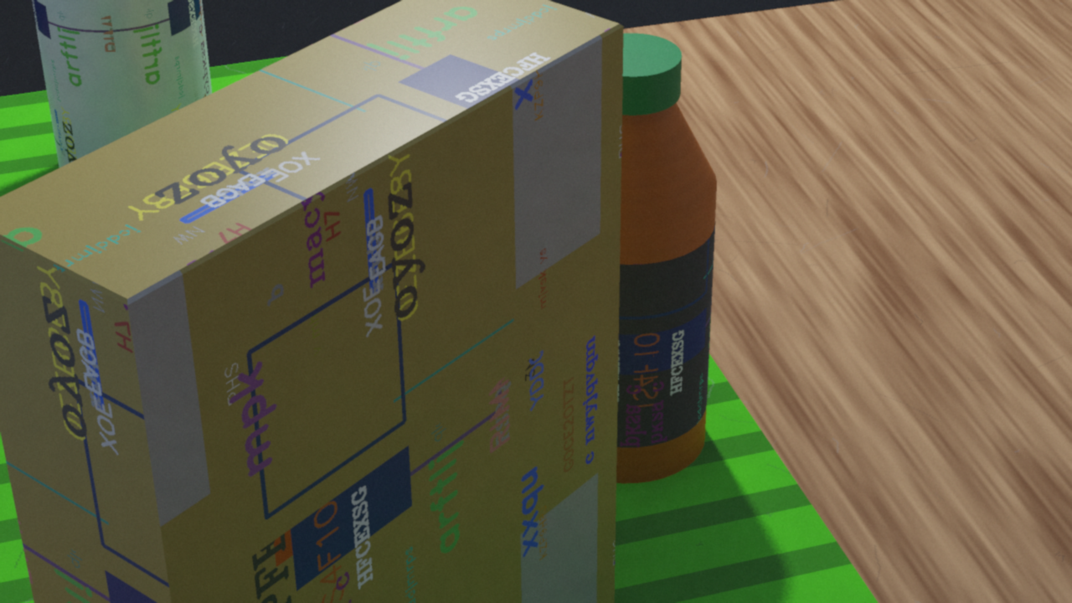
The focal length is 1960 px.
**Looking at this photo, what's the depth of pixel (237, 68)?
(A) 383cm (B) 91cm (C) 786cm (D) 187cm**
B

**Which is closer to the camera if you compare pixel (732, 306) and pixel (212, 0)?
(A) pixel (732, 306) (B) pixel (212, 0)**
A

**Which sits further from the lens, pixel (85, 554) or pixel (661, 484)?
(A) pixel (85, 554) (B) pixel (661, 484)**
B

